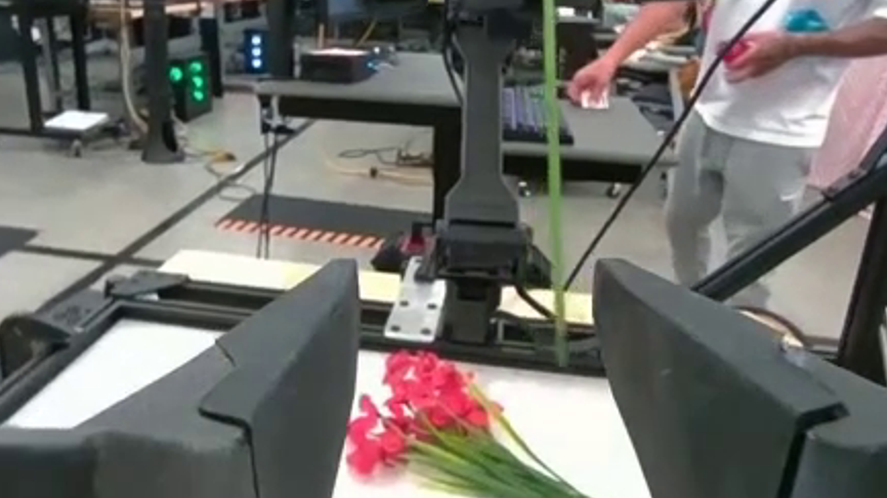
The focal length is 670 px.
Query: How much does the wrist need to advance for the fingertips to be even with the crimson-pink spray located at (x=416, y=410)? A rough figure will do.
Result: Along the tool axis, the crimson-pink spray located at (x=416, y=410) sits beyond the tool tip by 34 cm.
Query: Looking through the gripper camera, what's the vertical distance between the gripper's aim line and the crimson-pink spray located at (x=416, y=410)? A rough figure will do.
Result: In the gripper frame, the vertical correction needed to align with the crimson-pink spray located at (x=416, y=410) is 29 cm down.
Query: How far do the fingertips need to slide left or right to match up with the crimson-pink spray located at (x=416, y=410)? A rough figure will do.
Result: The lateral shift required before the jaws line up with the crimson-pink spray located at (x=416, y=410) is 1 cm left.
